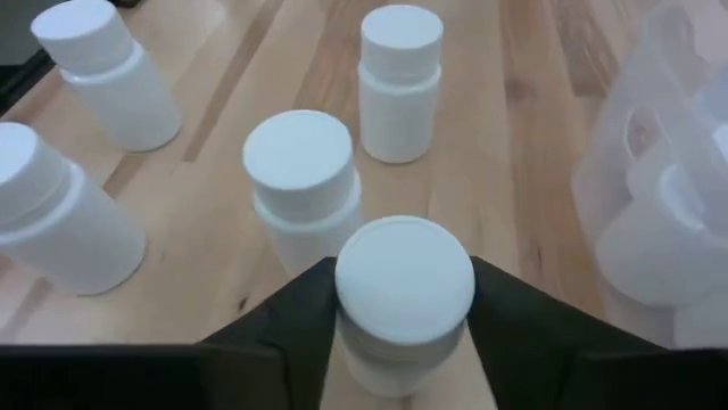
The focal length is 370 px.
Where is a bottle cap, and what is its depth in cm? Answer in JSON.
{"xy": [297, 148], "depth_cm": 12.0}
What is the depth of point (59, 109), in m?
0.239
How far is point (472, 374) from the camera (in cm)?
14.5
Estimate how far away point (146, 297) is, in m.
0.166
